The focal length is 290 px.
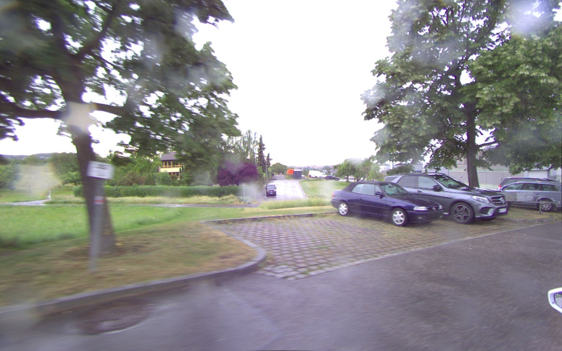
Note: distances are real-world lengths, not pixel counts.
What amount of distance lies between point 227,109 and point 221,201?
1242 inches

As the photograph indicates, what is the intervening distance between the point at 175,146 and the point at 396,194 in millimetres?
7422

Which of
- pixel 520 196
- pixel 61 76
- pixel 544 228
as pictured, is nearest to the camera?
pixel 61 76

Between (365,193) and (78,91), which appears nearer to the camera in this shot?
(78,91)

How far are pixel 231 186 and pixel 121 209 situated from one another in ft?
59.5

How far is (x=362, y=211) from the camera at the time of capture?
34.7 ft

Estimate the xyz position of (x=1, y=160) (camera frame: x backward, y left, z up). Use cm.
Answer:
(-536, 524, 31)

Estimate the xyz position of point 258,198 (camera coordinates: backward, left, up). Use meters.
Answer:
(-44.64, 3.87, -3.13)

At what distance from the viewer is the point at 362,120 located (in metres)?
13.5

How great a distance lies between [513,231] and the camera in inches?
328

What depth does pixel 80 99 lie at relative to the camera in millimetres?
4988

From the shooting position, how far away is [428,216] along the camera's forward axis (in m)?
9.16

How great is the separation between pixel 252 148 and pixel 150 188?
19.5 meters

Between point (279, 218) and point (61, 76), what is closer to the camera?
point (61, 76)

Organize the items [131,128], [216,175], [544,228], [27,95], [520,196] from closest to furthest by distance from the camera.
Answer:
[27,95], [131,128], [544,228], [520,196], [216,175]

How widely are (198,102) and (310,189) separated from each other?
4868 centimetres

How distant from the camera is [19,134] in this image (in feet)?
17.8

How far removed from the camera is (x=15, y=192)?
63724 millimetres

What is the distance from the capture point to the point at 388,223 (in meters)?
9.53

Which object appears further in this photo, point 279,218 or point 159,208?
point 159,208

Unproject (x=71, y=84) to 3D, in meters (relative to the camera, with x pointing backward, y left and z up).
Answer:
(-4.83, 3.54, 1.51)

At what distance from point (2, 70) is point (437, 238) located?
28.1 ft

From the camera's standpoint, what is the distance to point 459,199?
1041cm
